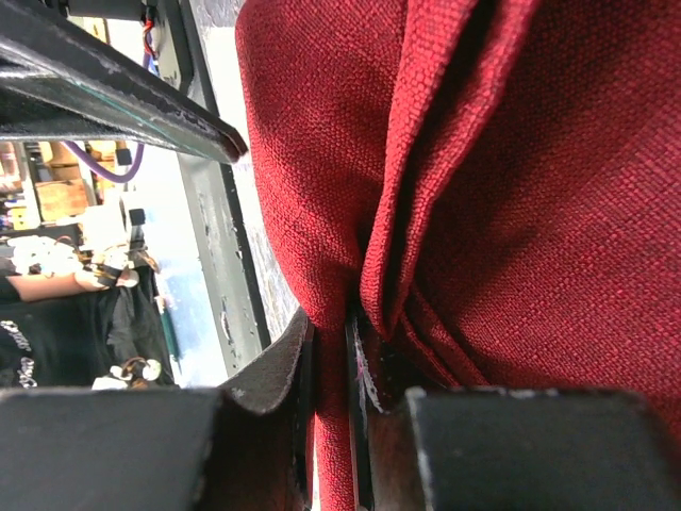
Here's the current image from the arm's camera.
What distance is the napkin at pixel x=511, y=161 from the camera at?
8.3 centimetres
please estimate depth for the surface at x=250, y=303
28.5 centimetres
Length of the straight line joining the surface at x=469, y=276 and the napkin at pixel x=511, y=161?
2.9 centimetres
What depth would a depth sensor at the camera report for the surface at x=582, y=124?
7.2 centimetres
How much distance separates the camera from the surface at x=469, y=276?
10.0 centimetres
